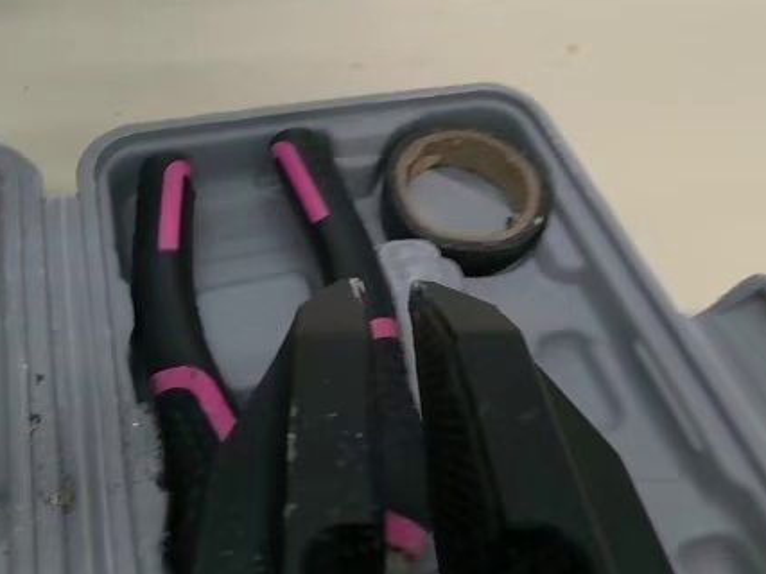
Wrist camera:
- What's the camera's distance to the tape roll? Reply in plain English.
- Roughly 18.3 cm from the viewpoint.
- Tell me how wide the tape roll is. Reply in plain English.
- Looks like 4.2 cm.
